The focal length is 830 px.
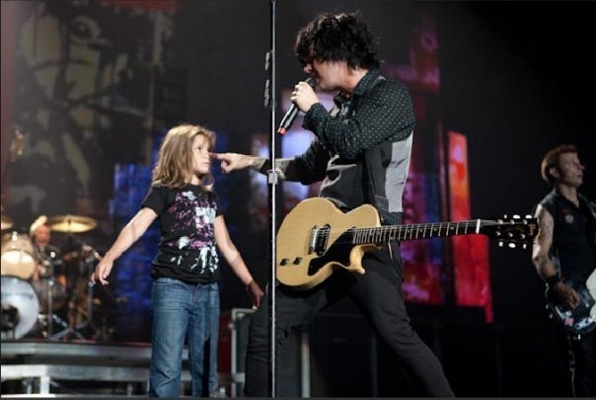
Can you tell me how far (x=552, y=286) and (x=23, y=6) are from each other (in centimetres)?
658

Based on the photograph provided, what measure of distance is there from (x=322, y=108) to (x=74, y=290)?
6.03m

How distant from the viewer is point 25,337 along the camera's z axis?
7789 millimetres

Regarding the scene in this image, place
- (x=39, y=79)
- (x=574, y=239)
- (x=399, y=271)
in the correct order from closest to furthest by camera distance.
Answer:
1. (x=399, y=271)
2. (x=574, y=239)
3. (x=39, y=79)

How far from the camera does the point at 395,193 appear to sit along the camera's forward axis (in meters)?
3.51

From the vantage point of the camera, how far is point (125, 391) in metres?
6.80

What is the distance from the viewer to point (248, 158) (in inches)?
157

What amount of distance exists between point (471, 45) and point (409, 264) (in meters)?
2.22

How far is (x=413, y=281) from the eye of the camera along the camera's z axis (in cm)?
845

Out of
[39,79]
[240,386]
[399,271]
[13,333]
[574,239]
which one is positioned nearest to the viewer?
[399,271]

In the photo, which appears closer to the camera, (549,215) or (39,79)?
(549,215)

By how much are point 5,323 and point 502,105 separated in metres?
4.98

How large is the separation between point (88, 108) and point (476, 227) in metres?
6.78

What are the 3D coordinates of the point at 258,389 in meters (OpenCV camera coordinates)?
(-0.16, 0.76, 3.36)

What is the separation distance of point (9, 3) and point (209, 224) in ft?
16.0

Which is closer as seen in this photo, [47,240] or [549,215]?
[549,215]

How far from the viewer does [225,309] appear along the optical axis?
7.98 m

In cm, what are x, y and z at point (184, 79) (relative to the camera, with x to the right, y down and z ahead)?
(-119, -126, 871)

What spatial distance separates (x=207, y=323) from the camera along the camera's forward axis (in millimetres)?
4113

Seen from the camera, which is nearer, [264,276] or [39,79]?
[264,276]

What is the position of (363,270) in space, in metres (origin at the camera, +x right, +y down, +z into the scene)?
(0.26, 0.28, 3.32)

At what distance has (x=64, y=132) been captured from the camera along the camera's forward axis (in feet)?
29.8

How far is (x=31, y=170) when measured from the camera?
9086 mm
